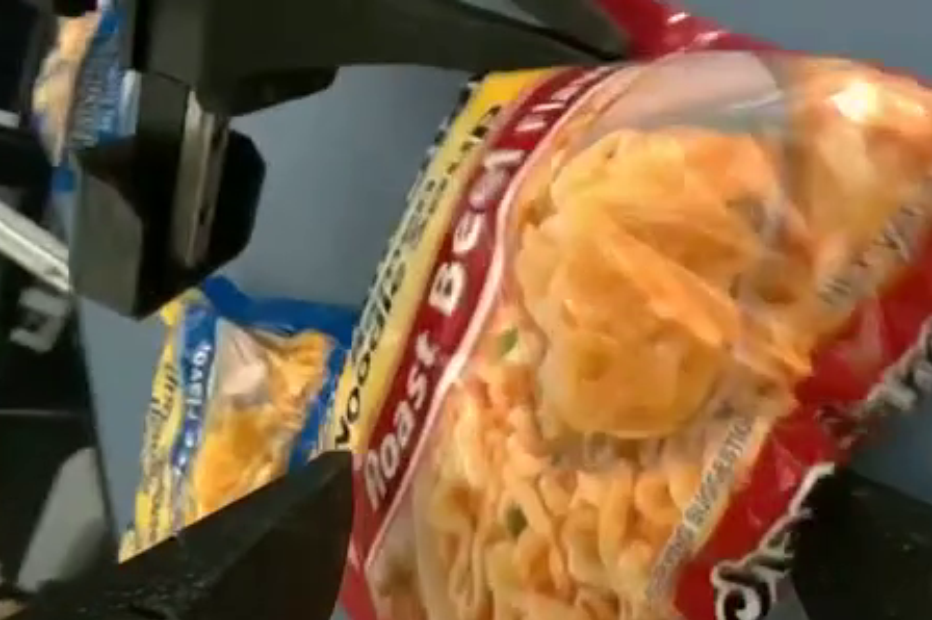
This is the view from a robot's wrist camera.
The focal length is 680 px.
Input: Could you tell me the side and height adjustment to line the gripper up with the packet at (687, 356)?
Output: right: 0.010 meters / up: 0.029 meters
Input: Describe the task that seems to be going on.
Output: A gripper seems to be picking up or handling a packet of roast beef flavour noodles.
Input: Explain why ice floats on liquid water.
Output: Ice floats because water expands as it freezes, making ice less dense than liquid water.
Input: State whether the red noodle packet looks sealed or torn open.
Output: The red noodle packet looks sealed, with the noodles still inside.
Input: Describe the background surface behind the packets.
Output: The background is a plain, smooth blue-grey surface.
